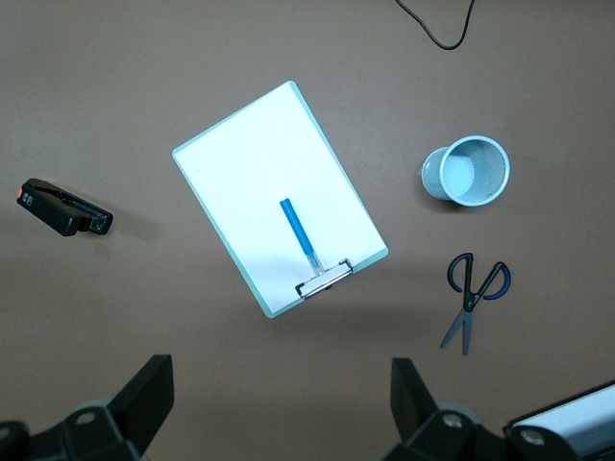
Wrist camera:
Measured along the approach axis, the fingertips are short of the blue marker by 41.5 centimetres.
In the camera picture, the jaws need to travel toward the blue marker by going up.
